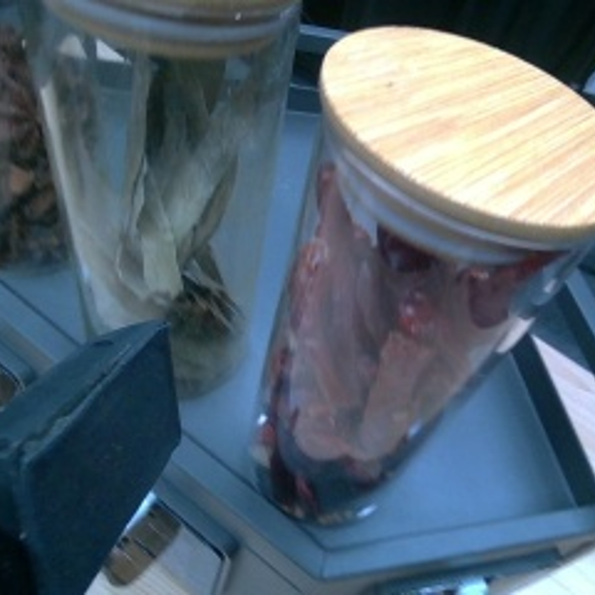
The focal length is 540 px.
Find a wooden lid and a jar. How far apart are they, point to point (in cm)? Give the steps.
Wooden lid: pixel (477, 132), depth ≈ 10.4 cm
Jar: pixel (472, 184), depth ≈ 9.3 cm
Offset across the image ≈ 1.3 cm
Depth offset = 10.4 − 9.3 = 1.1 cm
Distance = √(offset across the image² + depth offset²) = √(1.3² + 1.1²) = 1.7 cm
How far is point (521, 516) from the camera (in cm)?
22.5
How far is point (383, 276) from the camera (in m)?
0.107
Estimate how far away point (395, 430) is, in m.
0.142
